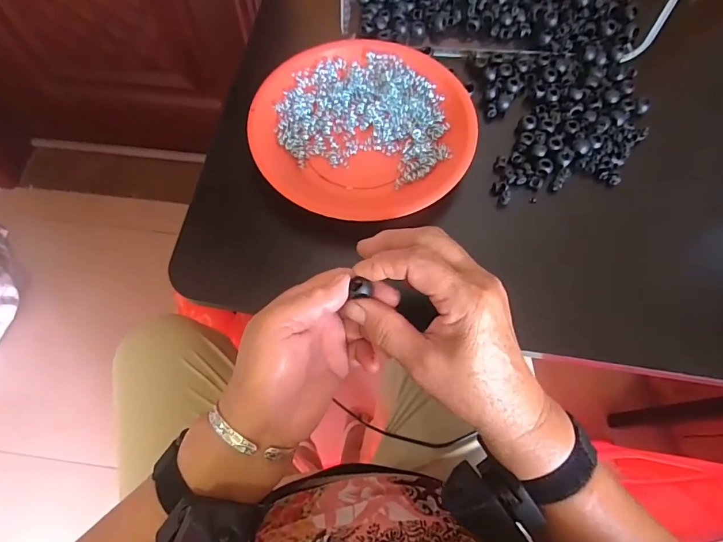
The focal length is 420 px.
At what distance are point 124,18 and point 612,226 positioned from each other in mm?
1027

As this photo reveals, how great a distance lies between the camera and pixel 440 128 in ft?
1.270

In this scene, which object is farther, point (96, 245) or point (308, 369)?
point (96, 245)

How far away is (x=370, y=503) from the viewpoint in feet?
1.078

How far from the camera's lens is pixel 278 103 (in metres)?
0.386

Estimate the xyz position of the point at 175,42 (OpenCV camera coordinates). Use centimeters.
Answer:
(-41.0, -50.1, 91.3)

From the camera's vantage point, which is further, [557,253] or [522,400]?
[557,253]

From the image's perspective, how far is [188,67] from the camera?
97.1 cm

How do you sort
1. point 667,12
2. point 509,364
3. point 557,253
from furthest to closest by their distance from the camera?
point 557,253
point 667,12
point 509,364

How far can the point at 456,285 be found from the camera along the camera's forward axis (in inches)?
9.30

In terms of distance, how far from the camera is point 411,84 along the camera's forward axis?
1.316ft

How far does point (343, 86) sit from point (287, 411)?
0.994 feet

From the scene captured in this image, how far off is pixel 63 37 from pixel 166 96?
0.244m

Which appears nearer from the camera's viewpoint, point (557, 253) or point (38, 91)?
point (557, 253)

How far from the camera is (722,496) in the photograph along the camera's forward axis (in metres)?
0.552

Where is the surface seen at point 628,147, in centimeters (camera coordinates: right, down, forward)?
(23.7, -11.0, 39.0)

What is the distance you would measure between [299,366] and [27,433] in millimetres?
1259

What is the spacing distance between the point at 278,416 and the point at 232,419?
27 mm

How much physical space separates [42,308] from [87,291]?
12.1 centimetres

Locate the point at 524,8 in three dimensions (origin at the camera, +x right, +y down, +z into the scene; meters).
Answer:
(0.163, -0.264, 0.436)

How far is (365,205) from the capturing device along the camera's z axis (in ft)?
1.189

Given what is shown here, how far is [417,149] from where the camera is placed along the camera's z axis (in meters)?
0.382

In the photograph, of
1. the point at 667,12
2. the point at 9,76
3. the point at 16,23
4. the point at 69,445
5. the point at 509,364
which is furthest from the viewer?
the point at 69,445
